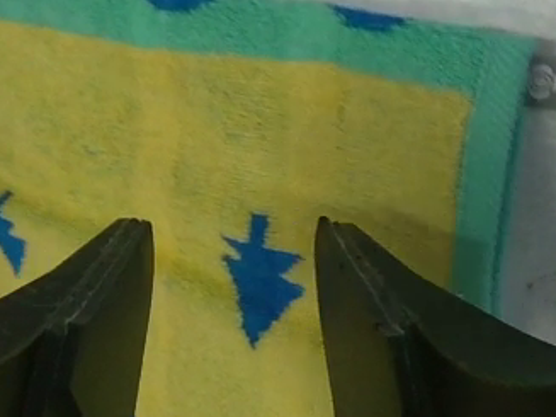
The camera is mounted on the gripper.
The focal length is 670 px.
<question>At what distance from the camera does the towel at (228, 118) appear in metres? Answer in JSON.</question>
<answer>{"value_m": 0.185}</answer>
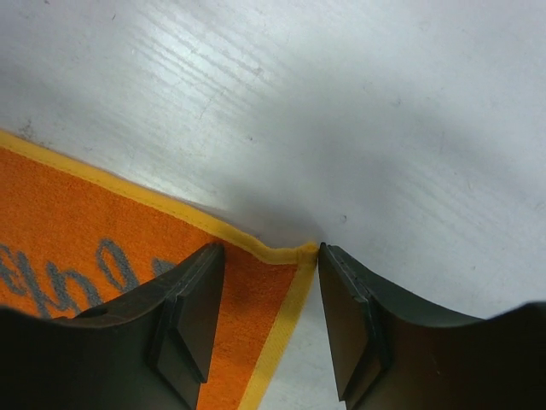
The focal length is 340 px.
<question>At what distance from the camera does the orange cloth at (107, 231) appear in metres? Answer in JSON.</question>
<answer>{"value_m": 0.157}</answer>
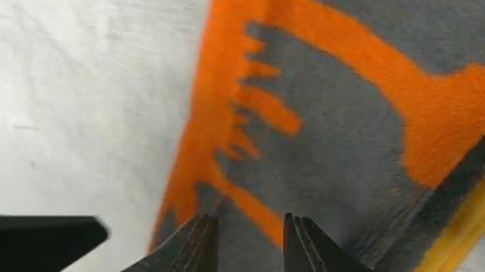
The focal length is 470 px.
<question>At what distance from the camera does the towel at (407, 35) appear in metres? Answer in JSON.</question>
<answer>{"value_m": 0.142}</answer>
